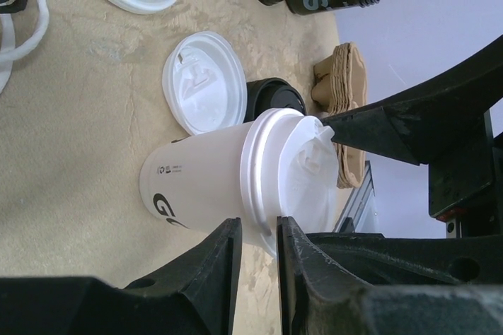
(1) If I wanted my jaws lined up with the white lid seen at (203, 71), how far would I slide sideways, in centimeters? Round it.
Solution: left by 5
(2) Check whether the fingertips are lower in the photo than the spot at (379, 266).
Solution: No.
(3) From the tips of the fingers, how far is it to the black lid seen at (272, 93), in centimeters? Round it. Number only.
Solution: 18
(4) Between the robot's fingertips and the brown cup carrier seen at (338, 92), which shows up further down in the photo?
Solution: The robot's fingertips.
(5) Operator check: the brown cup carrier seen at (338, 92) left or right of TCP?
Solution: right
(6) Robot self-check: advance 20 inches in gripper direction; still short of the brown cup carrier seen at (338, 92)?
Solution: No.
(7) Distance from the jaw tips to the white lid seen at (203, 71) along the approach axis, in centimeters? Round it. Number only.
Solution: 16
